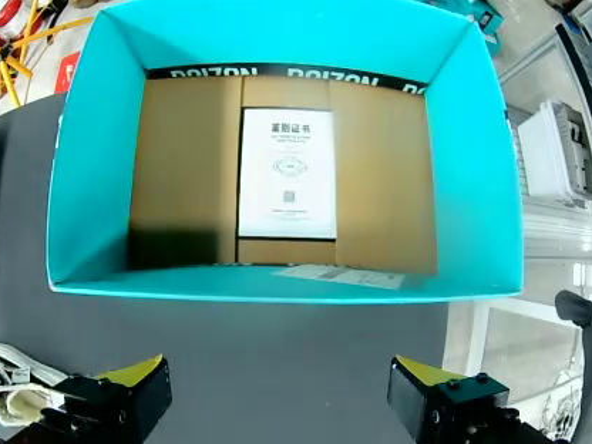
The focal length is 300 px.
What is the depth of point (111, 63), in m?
0.238
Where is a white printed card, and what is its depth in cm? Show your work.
Position in the image: (289, 174)
Edges: (239, 174), (335, 174)
Apparent span = 335 − 239 = 96 px
Real span ≈ 11.4 cm
Depth = focal length × real span ÷ apparent span = 300 × 11.4 ÷ 96 = 35.6 cm
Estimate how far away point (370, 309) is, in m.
0.352
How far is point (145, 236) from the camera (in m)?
0.342
